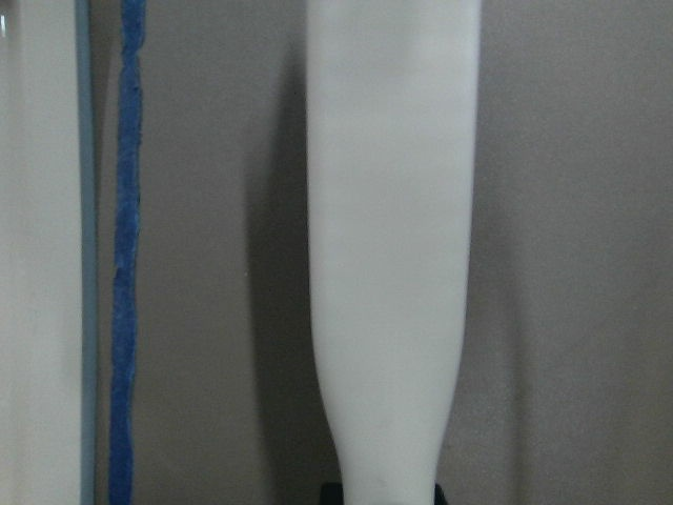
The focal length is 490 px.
pixel [380, 150] further from lens than pixel [175, 159]
Answer yes or no.
No
Which is closest to the camera between pixel [213, 220] and pixel [313, 46]?
Pixel [313, 46]
Say how far pixel [380, 150] is from pixel [175, 159]. (in cm)
Around 11.3 centimetres
Which one is closer to the lens, pixel [364, 71] or pixel [207, 63], in this image?
Pixel [364, 71]
From where this photo was taken, how far away is pixel [620, 418]? (in cm)
Around 19.5 centimetres
